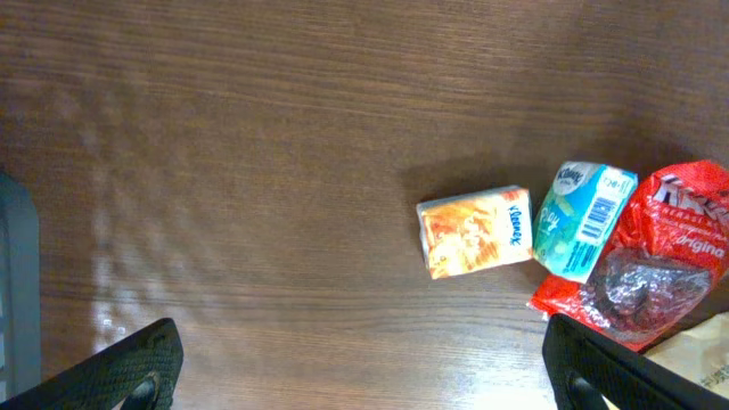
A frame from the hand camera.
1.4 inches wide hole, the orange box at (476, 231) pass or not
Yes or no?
no
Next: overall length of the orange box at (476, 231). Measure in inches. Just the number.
3.1
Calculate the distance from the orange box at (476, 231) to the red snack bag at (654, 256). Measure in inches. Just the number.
4.9
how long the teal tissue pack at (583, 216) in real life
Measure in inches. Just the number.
3.0
